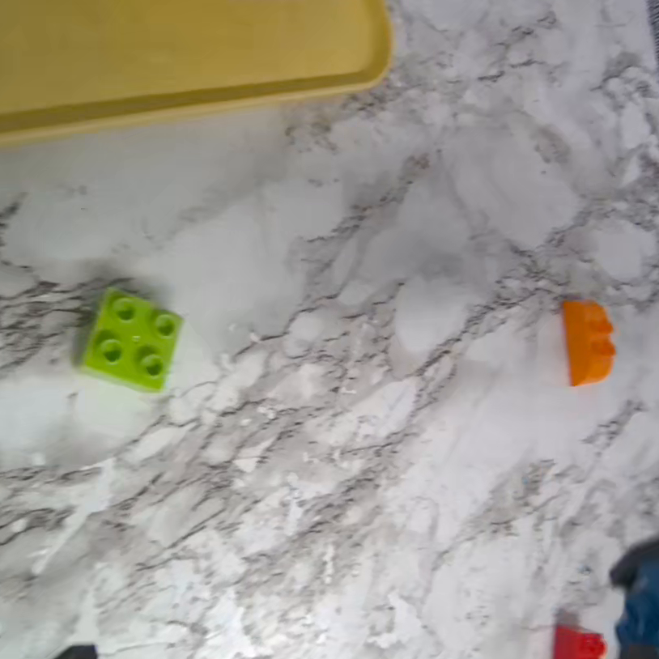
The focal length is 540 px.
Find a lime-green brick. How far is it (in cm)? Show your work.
Location: (133, 335)
Endpoints: (120, 381), (146, 300)
Apparent size = sqrt((146 - 120)^2 + (381 - 300)^2) = 85 px
Real size ≈ 3.1 cm
Depth = focal length * real size / apparent size = 540 * 3.1 / 85 = 19.7 cm
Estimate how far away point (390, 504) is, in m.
0.30
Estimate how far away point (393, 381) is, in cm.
31.0
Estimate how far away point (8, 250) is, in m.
0.20
